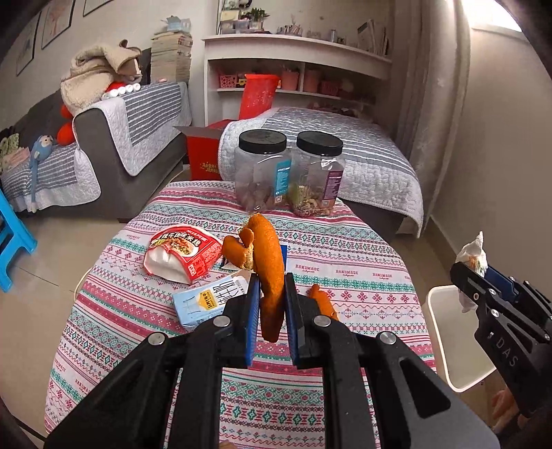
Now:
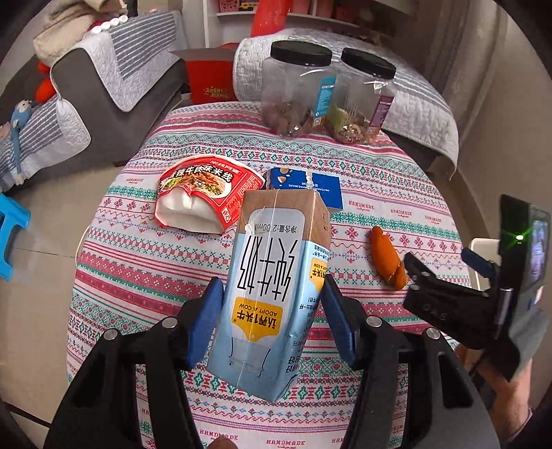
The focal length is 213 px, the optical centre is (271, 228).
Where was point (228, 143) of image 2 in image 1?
[206, 217]
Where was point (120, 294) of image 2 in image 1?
[110, 316]
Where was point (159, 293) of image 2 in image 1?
[138, 320]
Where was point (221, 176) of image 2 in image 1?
[191, 242]
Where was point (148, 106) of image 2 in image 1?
[152, 172]
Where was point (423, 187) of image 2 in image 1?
[375, 248]
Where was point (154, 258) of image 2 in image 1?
[139, 295]
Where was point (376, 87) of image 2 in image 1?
[323, 165]
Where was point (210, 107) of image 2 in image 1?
[197, 184]
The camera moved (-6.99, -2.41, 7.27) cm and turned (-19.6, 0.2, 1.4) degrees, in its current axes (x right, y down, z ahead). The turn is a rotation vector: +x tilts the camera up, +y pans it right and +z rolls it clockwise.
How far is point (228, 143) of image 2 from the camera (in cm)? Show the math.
Same point in image 1: (206, 217)
Lens distortion: too large to triangulate
Estimated depth: about 32.6 cm
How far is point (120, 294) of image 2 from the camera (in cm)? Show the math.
Same point in image 1: (110, 316)
Lens distortion: too large to triangulate
Estimated depth: about 20.3 cm
